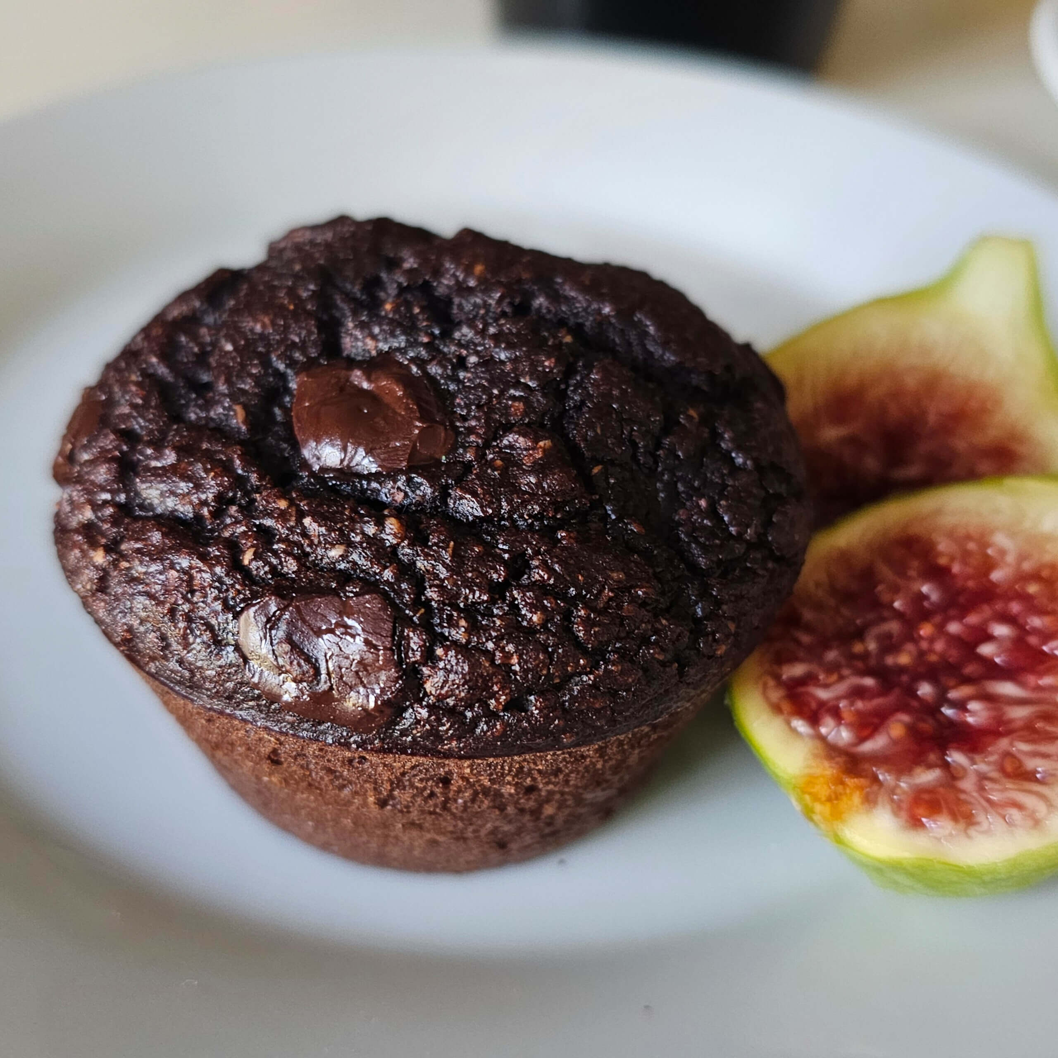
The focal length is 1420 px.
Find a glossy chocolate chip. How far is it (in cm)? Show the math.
Pixel: (324, 656)
Endpoints: (239, 624), (398, 684)
Size in pixels = √((398 − 239)² + (684 − 624)²) = 170 px
Actual size ≈ 1.5 cm
Distance = focal length × actual size / size in pixels = 1420 × 1.5 / 170 = 12.5 cm
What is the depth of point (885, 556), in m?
0.16
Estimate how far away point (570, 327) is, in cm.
14.5
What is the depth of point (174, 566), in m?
0.13
